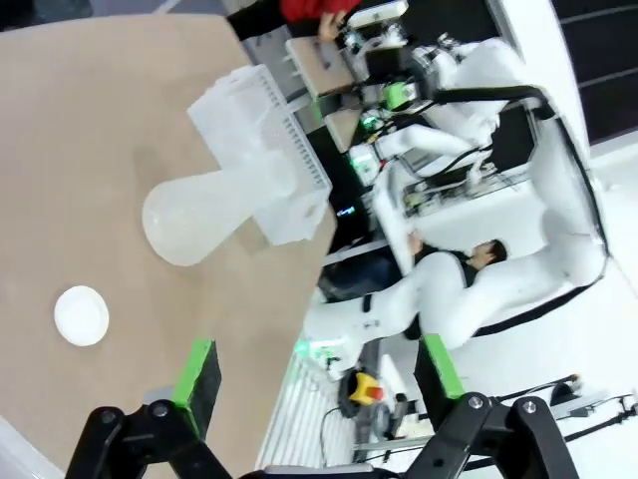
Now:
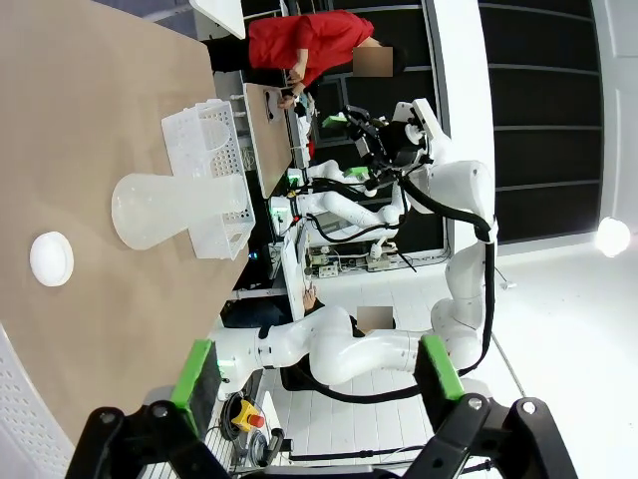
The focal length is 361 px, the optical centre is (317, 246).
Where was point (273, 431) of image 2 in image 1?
[397, 397]
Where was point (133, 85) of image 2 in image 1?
[138, 86]
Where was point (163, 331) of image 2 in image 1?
[246, 340]
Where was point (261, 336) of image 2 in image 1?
[365, 310]
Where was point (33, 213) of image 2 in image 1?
[47, 271]
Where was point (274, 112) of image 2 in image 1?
[332, 59]
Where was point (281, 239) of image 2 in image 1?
[371, 188]
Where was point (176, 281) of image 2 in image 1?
[252, 279]
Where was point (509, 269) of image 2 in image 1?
[608, 169]
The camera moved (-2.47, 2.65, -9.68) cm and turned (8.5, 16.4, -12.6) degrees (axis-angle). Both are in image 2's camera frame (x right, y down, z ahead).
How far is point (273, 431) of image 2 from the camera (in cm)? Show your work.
Same point in image 1: (397, 397)
Lens distortion: too large to triangulate
Depth by eye ~ 114.7 cm
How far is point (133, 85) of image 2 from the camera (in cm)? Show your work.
Same point in image 1: (138, 86)
Lens distortion: too large to triangulate
Depth by eye ~ 46.3 cm
